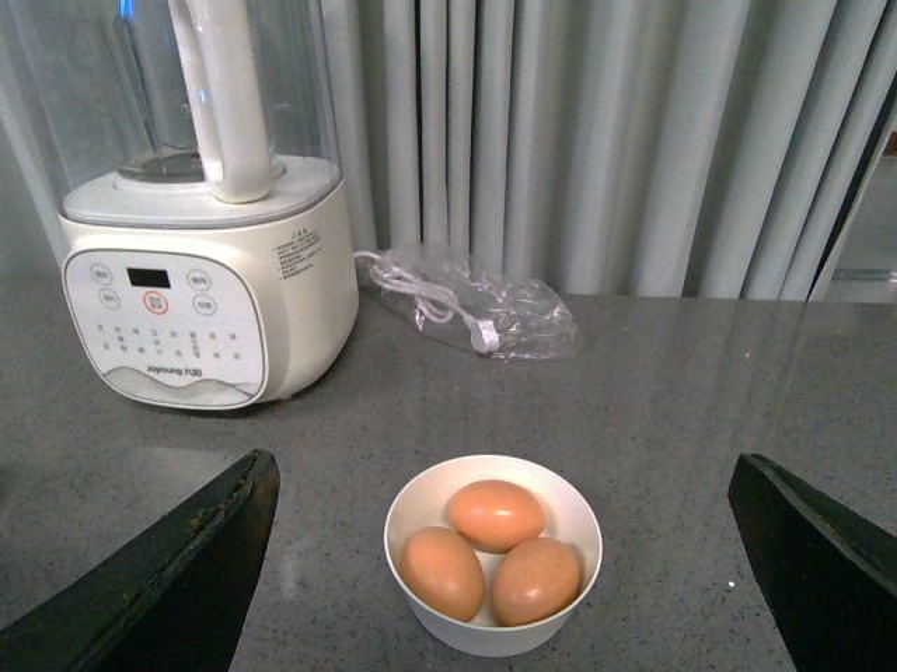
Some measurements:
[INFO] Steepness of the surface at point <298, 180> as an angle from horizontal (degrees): 9°
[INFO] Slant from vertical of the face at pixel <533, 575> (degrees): 82°
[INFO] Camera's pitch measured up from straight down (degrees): 60°
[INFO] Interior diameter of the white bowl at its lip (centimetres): 11.0 centimeters
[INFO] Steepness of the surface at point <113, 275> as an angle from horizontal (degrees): 89°
